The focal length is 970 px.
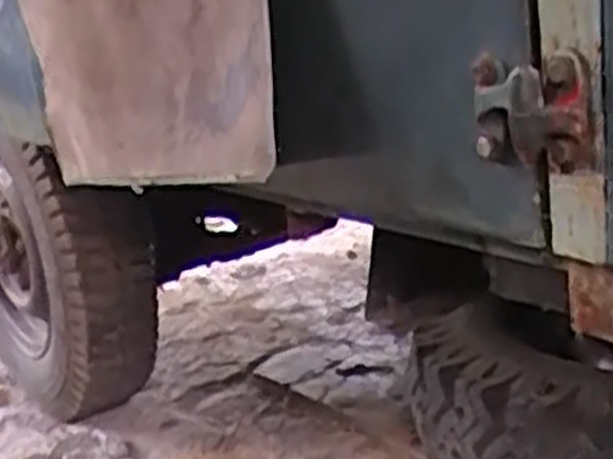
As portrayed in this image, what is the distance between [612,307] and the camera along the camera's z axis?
0.591 meters

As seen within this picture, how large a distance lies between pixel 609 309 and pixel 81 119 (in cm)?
64.6

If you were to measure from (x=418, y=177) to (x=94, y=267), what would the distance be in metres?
0.907

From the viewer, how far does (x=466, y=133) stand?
61.2 centimetres

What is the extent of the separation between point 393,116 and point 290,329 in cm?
145.7

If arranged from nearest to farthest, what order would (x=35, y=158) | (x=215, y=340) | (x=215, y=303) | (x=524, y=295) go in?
(x=524, y=295)
(x=35, y=158)
(x=215, y=340)
(x=215, y=303)

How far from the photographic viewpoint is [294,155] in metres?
0.777

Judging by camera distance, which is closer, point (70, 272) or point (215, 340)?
point (70, 272)

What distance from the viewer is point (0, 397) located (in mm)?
2016

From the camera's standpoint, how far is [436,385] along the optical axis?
130.0 cm

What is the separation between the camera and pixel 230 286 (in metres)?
2.447

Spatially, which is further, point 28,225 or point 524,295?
point 28,225

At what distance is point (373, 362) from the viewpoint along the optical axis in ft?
6.168

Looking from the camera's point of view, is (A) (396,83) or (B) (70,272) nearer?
(A) (396,83)

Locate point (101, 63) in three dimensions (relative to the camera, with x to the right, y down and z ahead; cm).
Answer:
(-20.3, -16.5, 98.3)

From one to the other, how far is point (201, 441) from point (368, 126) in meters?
1.083

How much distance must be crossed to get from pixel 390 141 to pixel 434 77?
0.287 feet

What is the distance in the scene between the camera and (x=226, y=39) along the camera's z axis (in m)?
0.794

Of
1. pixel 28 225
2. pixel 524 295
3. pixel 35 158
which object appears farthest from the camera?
pixel 28 225

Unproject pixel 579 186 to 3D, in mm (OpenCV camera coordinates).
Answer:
(158, -25, 554)

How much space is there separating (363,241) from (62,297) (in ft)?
3.864

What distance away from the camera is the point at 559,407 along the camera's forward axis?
1.125 meters

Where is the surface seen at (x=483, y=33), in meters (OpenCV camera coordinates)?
(0.102, -0.113, 0.557)
